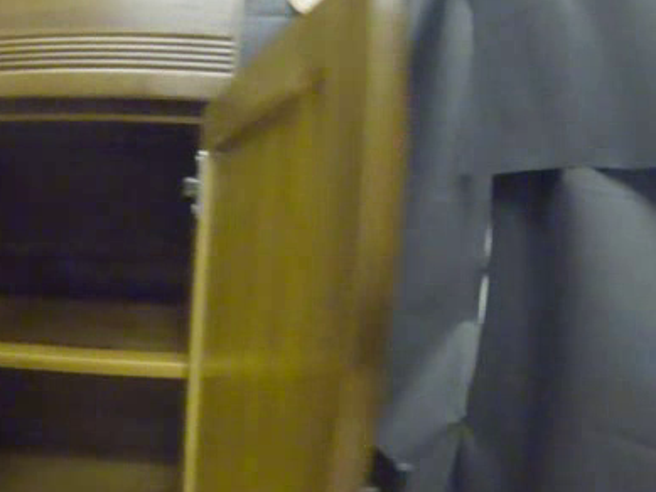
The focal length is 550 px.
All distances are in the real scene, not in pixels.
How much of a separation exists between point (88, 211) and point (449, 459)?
98.7 cm

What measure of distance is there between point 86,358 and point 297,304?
0.282 meters

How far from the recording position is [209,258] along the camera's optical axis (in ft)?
1.172

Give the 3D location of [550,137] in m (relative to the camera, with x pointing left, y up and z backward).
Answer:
(-0.379, 0.214, -0.844)

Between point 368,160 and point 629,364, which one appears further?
point 629,364

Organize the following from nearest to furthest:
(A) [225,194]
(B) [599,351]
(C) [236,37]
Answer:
1. (A) [225,194]
2. (C) [236,37]
3. (B) [599,351]

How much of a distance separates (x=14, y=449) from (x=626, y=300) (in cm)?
90.4

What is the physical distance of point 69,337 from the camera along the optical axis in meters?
0.430

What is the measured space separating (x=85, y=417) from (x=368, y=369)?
0.667 metres

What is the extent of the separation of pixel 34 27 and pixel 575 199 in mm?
760

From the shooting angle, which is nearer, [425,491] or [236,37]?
[236,37]

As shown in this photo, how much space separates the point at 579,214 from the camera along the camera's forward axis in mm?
774

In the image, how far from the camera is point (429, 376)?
1.145 meters

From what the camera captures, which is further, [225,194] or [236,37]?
[236,37]

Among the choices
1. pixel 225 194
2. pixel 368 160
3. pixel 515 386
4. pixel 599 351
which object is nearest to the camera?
pixel 368 160

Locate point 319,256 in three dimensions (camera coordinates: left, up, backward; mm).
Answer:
(2, -4, -159)

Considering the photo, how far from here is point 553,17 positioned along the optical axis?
83.3 centimetres

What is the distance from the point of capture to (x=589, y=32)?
74.4cm

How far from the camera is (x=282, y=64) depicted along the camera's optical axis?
0.670 ft

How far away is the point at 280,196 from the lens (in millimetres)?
202

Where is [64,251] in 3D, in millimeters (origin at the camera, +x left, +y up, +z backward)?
(324, -2, -612)

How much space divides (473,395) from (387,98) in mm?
1104

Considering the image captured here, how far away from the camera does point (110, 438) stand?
2.183 ft
